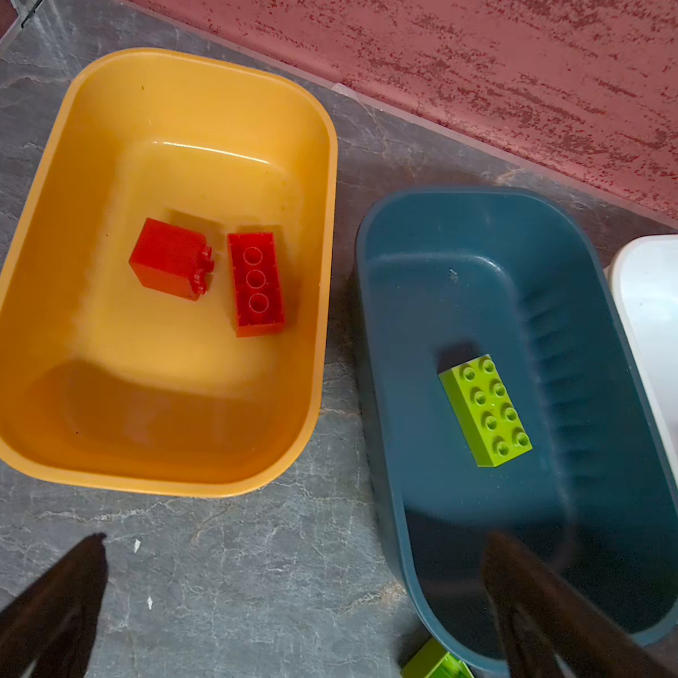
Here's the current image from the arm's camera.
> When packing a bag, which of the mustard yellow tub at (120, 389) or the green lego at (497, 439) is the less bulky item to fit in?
the green lego
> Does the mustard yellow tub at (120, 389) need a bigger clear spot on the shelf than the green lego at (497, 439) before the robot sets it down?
yes
